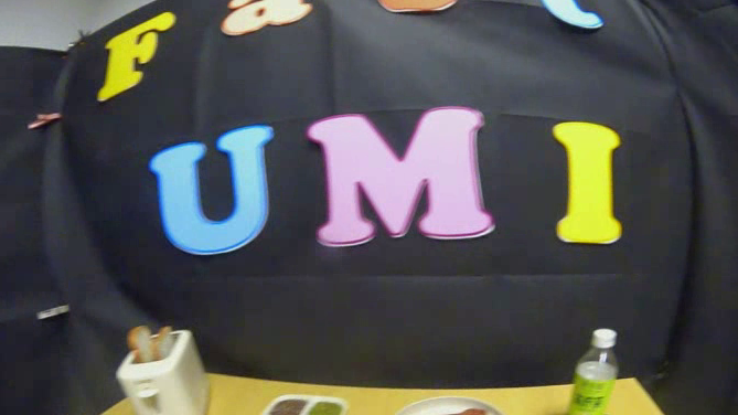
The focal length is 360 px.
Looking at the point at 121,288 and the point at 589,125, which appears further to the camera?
the point at 121,288

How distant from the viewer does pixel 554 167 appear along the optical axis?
0.676 m

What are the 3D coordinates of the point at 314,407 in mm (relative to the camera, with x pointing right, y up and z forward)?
(-102, -420, 567)

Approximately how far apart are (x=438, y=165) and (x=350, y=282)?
32.8 centimetres

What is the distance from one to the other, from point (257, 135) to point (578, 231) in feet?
2.327

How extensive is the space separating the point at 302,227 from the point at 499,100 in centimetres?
51.3

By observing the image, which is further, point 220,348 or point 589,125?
point 220,348

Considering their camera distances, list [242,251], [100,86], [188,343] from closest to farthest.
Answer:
1. [188,343]
2. [242,251]
3. [100,86]

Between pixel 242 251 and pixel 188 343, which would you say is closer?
pixel 188 343

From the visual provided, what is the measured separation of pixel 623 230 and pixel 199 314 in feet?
3.339

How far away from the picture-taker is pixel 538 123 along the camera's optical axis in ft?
2.240

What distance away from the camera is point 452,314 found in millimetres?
697

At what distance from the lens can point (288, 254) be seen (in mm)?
753

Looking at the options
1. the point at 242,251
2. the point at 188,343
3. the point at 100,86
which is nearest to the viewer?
the point at 188,343

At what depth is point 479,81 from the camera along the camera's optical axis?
70.4 centimetres

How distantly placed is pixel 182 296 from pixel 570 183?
94.2 centimetres

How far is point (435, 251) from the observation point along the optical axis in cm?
70.7

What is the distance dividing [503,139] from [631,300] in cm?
49.3

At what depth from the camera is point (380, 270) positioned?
0.723 m

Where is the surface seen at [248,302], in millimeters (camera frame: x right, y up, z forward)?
(-277, -240, 767)

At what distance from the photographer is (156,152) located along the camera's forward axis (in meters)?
0.811

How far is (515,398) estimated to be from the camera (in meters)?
0.540

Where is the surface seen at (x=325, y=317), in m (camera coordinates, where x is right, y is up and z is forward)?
(-0.093, -0.268, 0.739)
